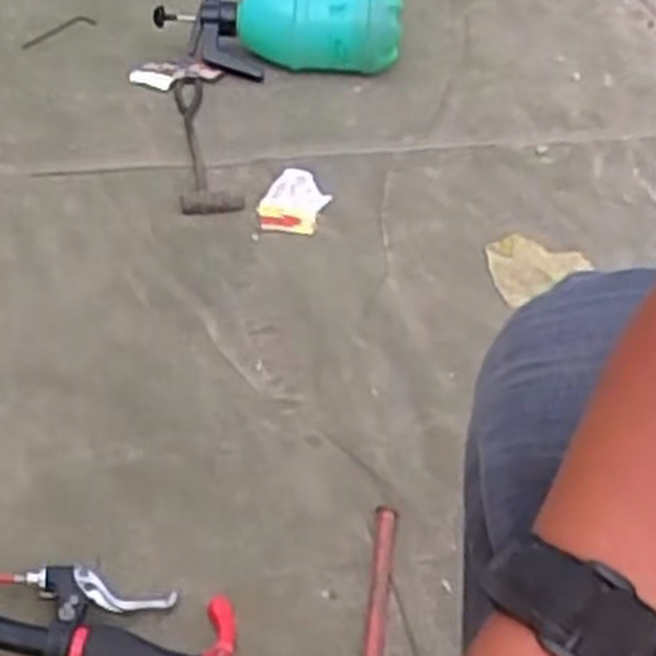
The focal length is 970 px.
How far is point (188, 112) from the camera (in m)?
1.273
